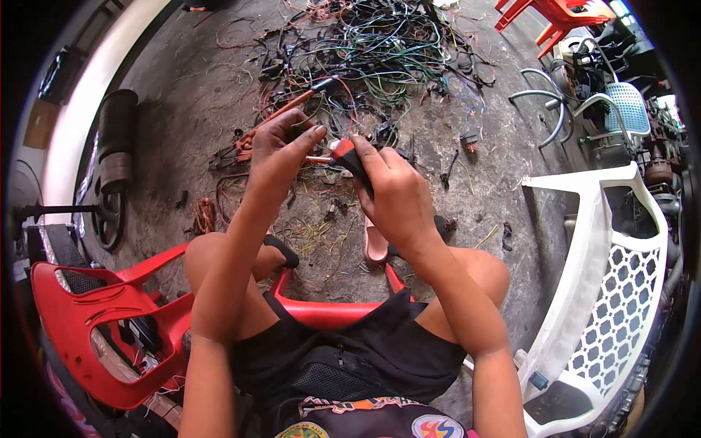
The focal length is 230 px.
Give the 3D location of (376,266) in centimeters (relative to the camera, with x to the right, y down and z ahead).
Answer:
(7.9, 16.3, 83.2)

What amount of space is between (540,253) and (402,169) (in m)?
1.247

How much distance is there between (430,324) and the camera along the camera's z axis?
32.6cm

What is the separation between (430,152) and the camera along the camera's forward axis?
33.26 inches

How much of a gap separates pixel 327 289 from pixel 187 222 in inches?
26.30

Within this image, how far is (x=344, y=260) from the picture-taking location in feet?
2.714

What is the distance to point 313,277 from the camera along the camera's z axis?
817mm

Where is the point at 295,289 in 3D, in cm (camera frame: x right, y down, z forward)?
(-22.9, 25.2, 80.4)

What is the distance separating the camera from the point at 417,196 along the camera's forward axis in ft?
0.767

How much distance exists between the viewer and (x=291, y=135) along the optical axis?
23.2 centimetres

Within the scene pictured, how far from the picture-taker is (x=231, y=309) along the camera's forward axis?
25.2cm

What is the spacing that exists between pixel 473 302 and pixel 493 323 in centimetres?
5.0

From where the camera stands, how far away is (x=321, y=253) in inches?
32.22

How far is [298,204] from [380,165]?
24.36 inches

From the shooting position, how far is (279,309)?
39.8 cm

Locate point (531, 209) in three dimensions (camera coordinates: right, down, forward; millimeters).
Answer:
(926, -71, 919)

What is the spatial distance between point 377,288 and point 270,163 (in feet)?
2.403

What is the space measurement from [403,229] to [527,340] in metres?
1.534
